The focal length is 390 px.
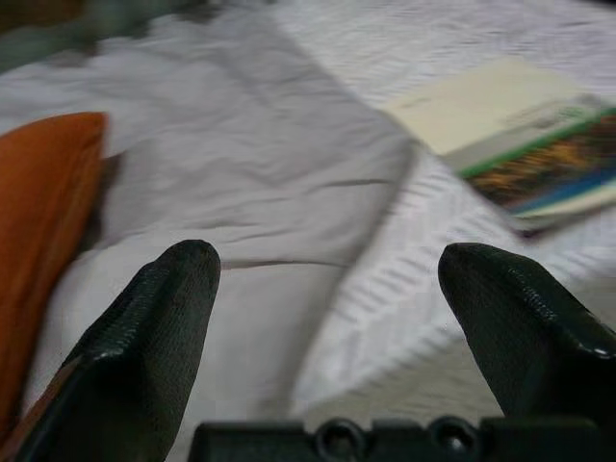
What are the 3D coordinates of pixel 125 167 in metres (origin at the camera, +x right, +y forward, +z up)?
(-0.256, 0.549, 0.084)

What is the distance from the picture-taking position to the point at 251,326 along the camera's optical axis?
0.301 m

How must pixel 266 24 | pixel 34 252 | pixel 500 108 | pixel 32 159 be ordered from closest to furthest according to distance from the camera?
pixel 34 252
pixel 32 159
pixel 500 108
pixel 266 24

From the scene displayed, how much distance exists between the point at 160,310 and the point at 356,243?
305 mm

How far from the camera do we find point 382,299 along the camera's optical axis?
34.3 centimetres

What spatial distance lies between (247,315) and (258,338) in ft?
0.066

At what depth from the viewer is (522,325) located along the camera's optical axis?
0.224ft

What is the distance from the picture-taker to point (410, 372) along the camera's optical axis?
0.328 meters

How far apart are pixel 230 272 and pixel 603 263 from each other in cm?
32.5

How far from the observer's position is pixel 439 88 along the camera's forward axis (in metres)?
0.543

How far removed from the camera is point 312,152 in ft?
1.564

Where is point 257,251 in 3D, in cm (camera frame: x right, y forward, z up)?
(-4.3, 34.3, -2.1)

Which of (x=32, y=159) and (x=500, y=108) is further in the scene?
(x=500, y=108)

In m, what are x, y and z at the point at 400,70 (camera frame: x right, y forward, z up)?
(0.148, 0.605, 0.246)

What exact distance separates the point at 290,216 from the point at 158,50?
663 millimetres

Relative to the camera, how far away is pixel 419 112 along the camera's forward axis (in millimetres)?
513

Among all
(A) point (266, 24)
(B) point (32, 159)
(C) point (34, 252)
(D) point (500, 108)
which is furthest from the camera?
(A) point (266, 24)

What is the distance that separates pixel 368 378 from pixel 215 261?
255mm

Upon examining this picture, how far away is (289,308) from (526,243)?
22.5 centimetres

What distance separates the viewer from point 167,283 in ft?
0.245

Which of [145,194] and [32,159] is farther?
[145,194]

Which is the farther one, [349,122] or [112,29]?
[112,29]

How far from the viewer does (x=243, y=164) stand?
491 millimetres
